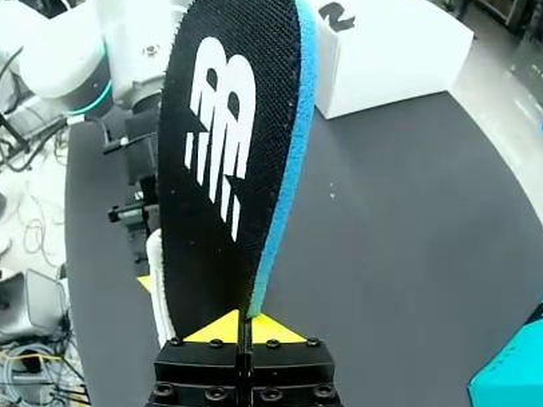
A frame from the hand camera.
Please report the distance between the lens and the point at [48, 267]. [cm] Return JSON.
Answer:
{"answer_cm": 103.2}
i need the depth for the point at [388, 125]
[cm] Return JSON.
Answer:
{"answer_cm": 40.0}
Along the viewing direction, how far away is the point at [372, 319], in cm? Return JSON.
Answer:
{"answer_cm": 26.9}
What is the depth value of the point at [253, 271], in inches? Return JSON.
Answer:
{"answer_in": 4.0}
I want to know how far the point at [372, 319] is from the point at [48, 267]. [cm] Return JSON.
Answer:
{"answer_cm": 141.3}
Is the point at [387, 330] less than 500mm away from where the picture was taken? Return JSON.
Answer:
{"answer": true}
